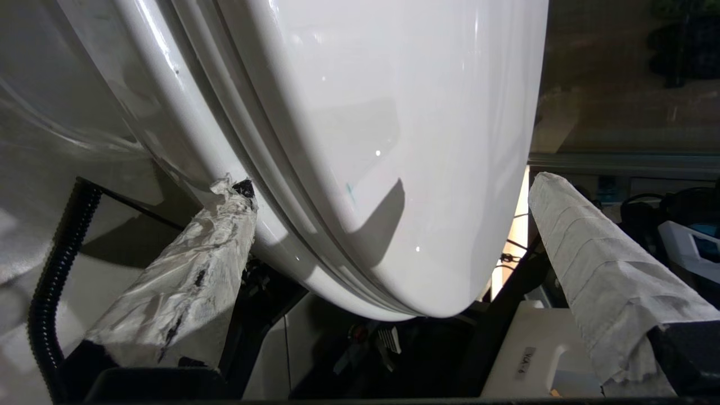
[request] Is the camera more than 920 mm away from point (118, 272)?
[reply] no
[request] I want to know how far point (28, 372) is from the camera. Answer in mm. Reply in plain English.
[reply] About 415 mm from the camera.
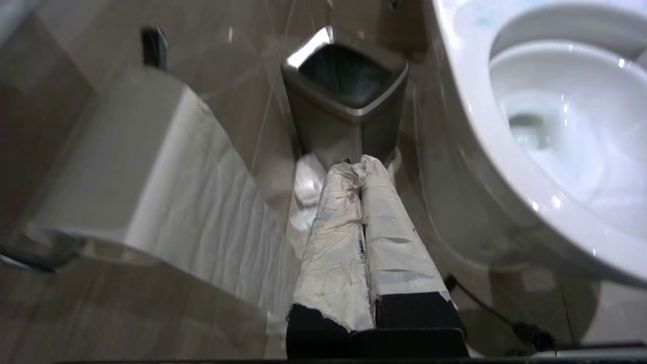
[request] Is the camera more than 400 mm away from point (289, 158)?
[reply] yes
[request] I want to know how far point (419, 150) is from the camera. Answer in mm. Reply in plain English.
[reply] About 938 mm from the camera.
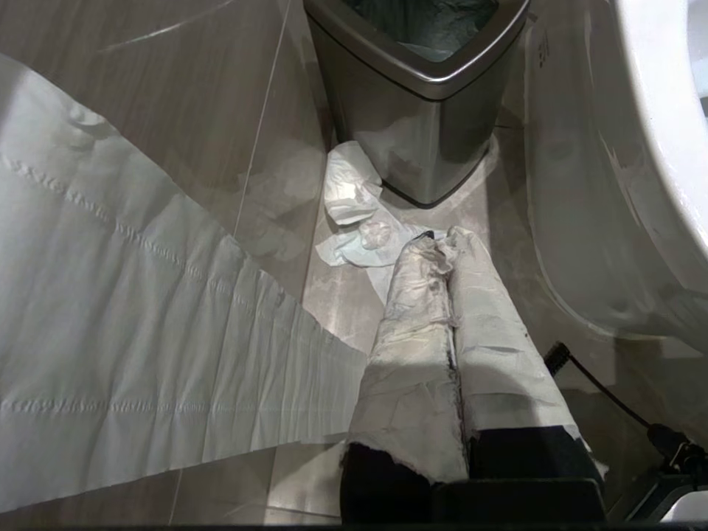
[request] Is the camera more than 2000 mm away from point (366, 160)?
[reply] no
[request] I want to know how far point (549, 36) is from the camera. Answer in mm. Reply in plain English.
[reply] About 726 mm from the camera.
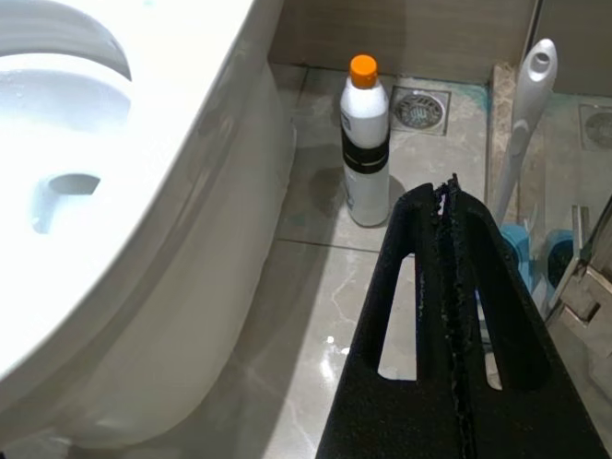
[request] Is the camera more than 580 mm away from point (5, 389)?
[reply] no
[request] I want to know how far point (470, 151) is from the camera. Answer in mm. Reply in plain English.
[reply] About 960 mm from the camera.
